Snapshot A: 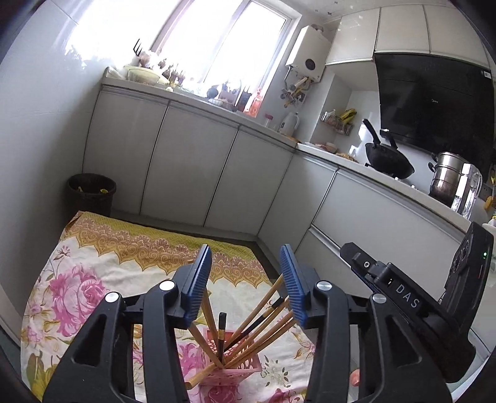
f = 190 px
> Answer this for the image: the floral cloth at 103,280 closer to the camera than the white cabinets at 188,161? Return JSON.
{"value": true}
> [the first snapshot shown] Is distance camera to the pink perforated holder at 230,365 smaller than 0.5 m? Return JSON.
{"value": true}
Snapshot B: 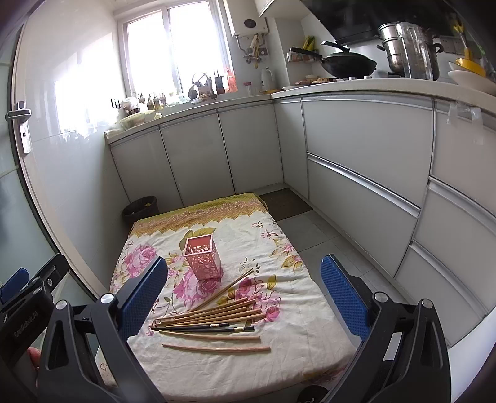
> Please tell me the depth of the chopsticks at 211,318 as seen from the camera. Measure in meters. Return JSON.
{"value_m": 0.387}
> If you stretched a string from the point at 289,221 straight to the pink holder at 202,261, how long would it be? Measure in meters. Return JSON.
{"value_m": 0.844}
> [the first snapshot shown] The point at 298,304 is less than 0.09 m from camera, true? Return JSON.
{"value": true}
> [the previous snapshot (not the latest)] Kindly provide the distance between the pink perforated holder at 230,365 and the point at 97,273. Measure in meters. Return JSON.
{"value_m": 0.331}
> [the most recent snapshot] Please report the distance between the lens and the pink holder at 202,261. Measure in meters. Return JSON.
{"value_m": 0.471}
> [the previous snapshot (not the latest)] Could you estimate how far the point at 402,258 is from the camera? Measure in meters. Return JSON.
{"value_m": 0.505}
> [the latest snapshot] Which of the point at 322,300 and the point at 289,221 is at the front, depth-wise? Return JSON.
{"value": "point at 322,300"}
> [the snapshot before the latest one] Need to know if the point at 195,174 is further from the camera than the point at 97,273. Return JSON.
{"value": true}
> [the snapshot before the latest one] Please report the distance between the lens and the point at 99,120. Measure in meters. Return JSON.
{"value_m": 0.689}
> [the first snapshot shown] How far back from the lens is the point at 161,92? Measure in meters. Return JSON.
{"value_m": 0.764}
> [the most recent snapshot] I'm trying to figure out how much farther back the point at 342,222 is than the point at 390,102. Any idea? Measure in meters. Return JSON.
{"value_m": 0.484}
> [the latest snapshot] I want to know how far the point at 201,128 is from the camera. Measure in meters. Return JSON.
{"value_m": 1.204}
